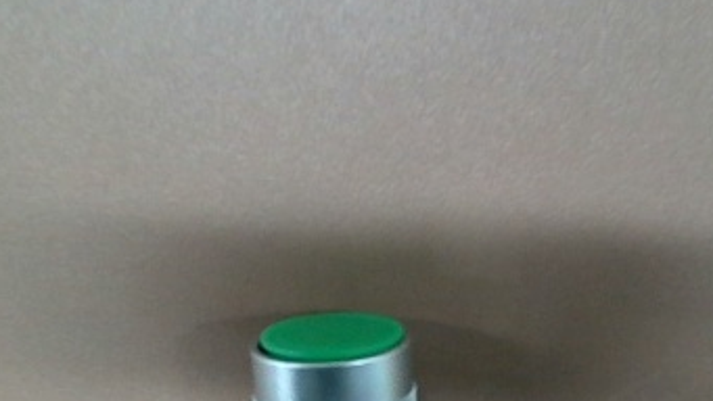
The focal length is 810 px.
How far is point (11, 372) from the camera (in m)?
0.152
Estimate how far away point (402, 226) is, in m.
0.145
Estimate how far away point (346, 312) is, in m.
0.148
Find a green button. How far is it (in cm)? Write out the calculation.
Location: (343, 337)
Edge pixels: (260, 343), (404, 332)
Size in pixels = √((404 - 260)² + (343 - 332)²) = 144 px
Real size ≈ 2.4 cm
Depth = focal length × real size / size in pixels = 810 × 2.4 / 144 = 13.5 cm
